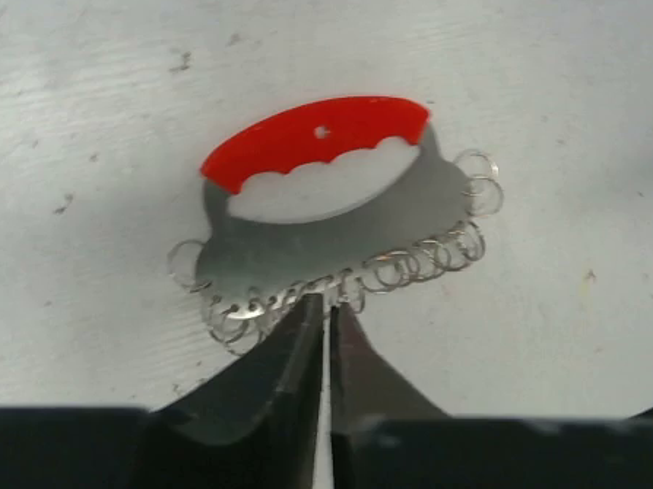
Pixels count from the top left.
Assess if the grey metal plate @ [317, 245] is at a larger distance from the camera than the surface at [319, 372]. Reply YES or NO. YES.
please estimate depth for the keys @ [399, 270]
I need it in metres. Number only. 0.30
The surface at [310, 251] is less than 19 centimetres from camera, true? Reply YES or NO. NO.
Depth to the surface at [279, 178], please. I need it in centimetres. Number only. 28
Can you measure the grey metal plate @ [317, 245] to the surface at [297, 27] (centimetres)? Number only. 10
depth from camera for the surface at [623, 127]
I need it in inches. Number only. 13
